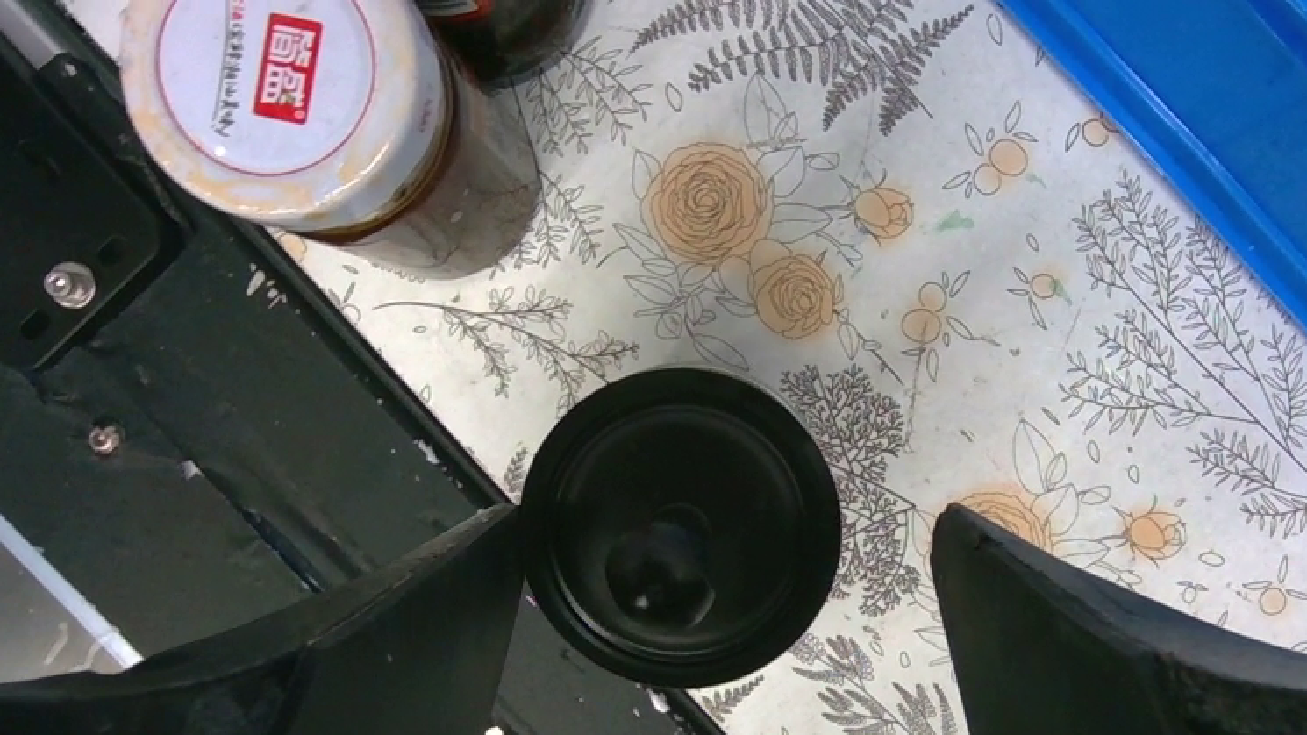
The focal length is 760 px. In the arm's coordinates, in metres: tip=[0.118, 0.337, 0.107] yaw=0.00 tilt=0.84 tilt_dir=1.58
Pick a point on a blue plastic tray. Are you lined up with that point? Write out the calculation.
Blue plastic tray: pixel (1272, 97)
Spot straight below the gripper: (725, 522)
Error right in the picture ≈ 0.135 m
Error up in the picture ≈ 0.099 m
Picture right, in the arm's axes = (cos(yaw), sin(yaw)) = (cos(0.00), sin(0.00)) = (1.000, 0.000)
Picture up, in the arm's axes = (-sin(yaw), cos(yaw)) = (0.000, 1.000)
Move = error right × picture right + error up × picture up = 0.135 × (1.000, 0.000) + 0.099 × (0.000, 1.000) = (0.135, 0.099) m
Target = tip + move = (0.118, 0.337) + (0.135, 0.099) = (0.253, 0.436) m
Length of the move = √(0.135² + 0.099²) = 0.167 m
Lined up (within 0.02 m)? 0.167 ≥ 0.02, so no
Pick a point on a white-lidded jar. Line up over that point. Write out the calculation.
White-lidded jar: pixel (306, 113)
Spot straight below the gripper: (725, 522)
Error right in the picture ≈ -0.084 m
Error up in the picture ≈ 0.083 m
Picture right, in the arm's axes = (cos(yaw), sin(yaw)) = (cos(0.00), sin(0.00)) = (1.000, 0.000)
Picture up, in the arm's axes = (-sin(yaw), cos(yaw)) = (0.000, 1.000)
Move = error right × picture right + error up × picture up = -0.084 × (1.000, 0.000) + 0.083 × (0.000, 1.000) = (-0.084, 0.083) m
Target = tip + move = (0.118, 0.337) + (-0.084, 0.083) = (0.034, 0.420) m
Length of the move = √((-0.084)² + 0.083²) = 0.118 m
Lined up already (within 0.02 m)? 0.118 ≥ 0.02, so no
